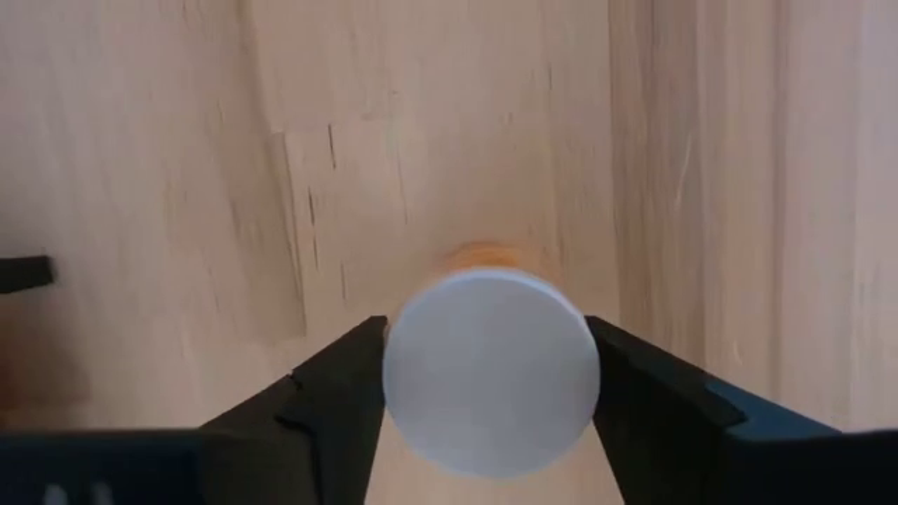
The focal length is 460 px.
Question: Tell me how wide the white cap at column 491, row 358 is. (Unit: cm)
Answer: approximately 4.3 cm

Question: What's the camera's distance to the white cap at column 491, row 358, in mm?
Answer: approximately 90 mm

